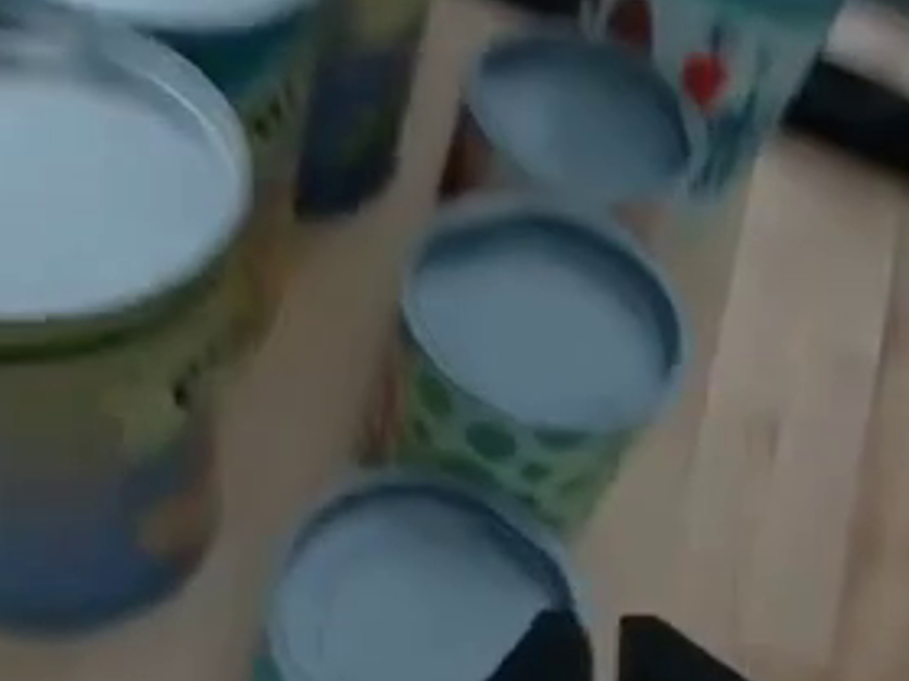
would the small grey-topped metal can located at (539, 353) be more than 3 cm across Answer: yep
How much distance separates the camera from the small grey-topped metal can located at (539, 353)? Answer: roughly 23.0 cm
